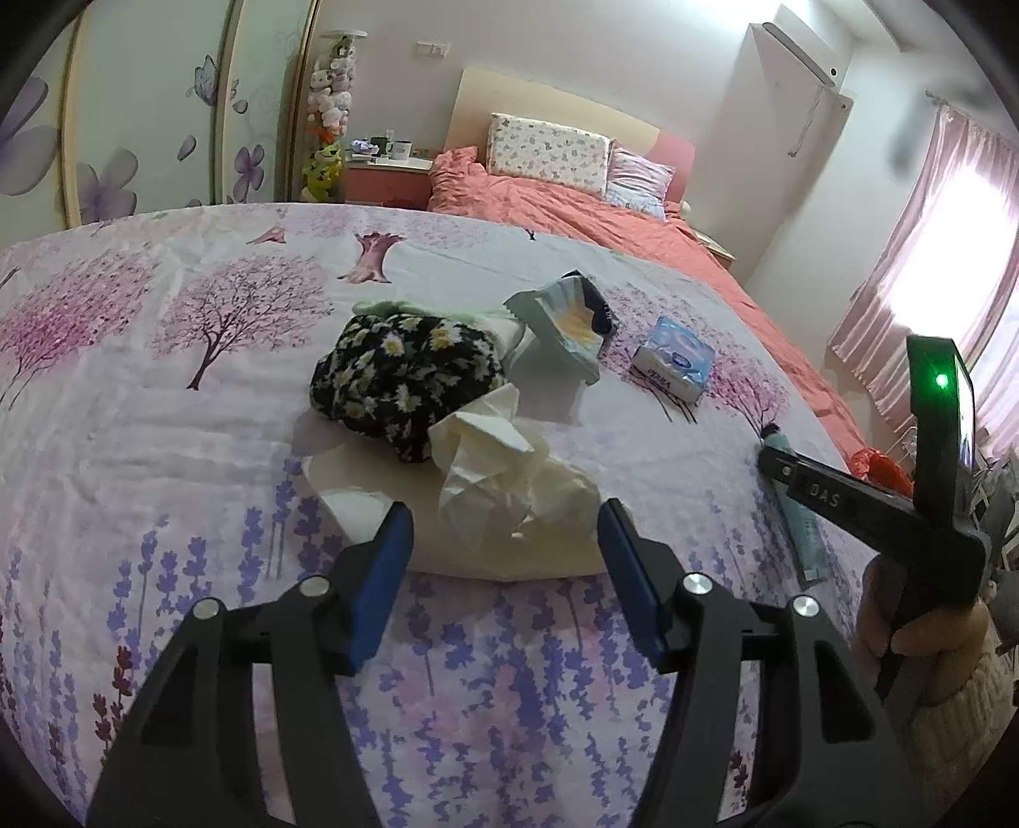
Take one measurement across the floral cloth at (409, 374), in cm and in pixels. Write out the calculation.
Actual span ≈ 5.2 cm
Edges: (373, 436), (442, 318)
Span in pixels = √((442 − 373)² + (436 − 318)²) = 137 px
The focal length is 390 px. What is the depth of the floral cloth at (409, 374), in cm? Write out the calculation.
Distance = focal length × actual span / span in pixels = 390 × 5.2 / 137 = 14.8 cm
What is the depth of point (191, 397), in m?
0.145
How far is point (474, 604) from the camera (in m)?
0.127
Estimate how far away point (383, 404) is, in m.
0.137
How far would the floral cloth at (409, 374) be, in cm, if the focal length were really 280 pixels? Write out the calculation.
Distance = focal length × actual span / span in pixels = 280 × 5.2 / 137 = 10.6 cm
